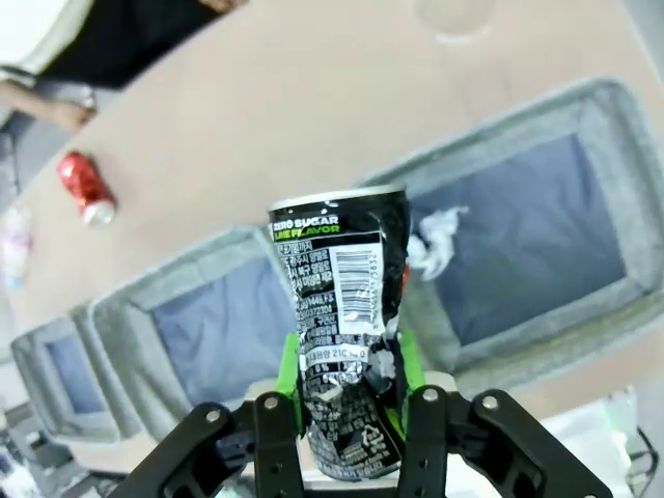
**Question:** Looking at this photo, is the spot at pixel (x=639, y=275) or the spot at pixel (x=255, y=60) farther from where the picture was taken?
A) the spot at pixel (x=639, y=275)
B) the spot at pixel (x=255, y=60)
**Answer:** B)

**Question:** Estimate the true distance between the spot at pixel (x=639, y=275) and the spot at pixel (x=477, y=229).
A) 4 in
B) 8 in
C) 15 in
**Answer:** B)

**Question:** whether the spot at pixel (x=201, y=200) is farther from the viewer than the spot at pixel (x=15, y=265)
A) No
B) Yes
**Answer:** A)

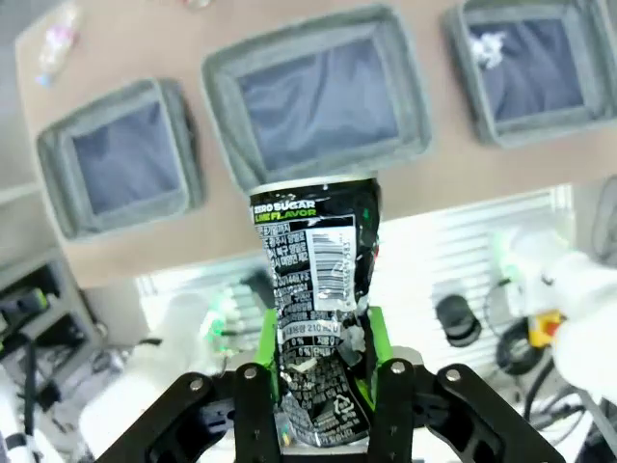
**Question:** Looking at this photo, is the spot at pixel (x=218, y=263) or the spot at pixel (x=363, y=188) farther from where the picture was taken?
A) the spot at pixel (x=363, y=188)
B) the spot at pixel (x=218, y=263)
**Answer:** B)

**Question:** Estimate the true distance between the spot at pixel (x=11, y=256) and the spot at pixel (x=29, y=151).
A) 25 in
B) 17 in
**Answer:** A)

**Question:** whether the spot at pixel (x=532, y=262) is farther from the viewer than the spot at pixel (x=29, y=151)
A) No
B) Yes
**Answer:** A)

